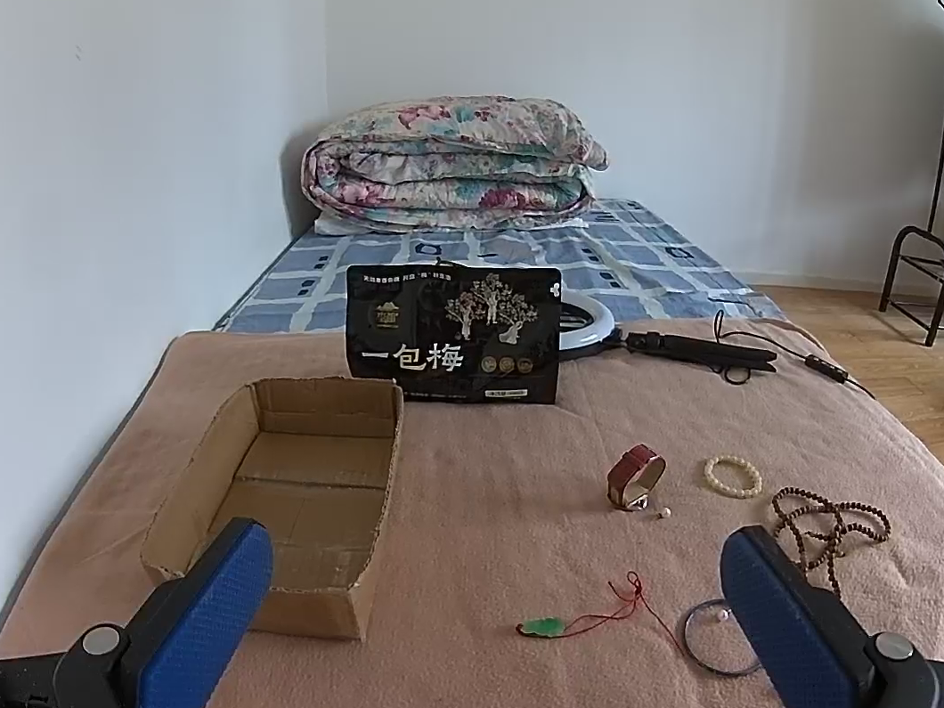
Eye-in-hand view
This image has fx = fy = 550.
Starting at the middle of the photo, does the path to the empty open cardboard box seen at [298, 486] head towards or away from the right border? away from
Tapping the empty open cardboard box seen at [298, 486] on its right edge sends it which way, toward the centre or away from the centre of the image? away from the centre
